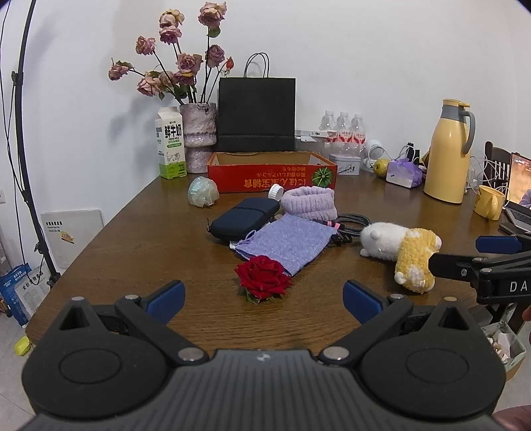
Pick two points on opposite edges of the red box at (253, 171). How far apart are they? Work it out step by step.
Actual size ≈ 32.2 cm
Endpoints: (208, 172), (336, 171)
Apparent size = √((336 − 208)² + (172 − 171)²) = 128 px
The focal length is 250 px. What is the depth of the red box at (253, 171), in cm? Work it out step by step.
Distance = focal length × actual size / apparent size = 250 × 32.2 / 128 = 62.9 cm
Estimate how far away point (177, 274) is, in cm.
29.9
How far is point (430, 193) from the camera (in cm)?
63.1
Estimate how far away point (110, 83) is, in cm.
72.9
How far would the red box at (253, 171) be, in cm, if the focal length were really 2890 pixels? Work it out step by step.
Distance = focal length × actual size / apparent size = 2890 × 32.2 / 128 = 727.0 cm
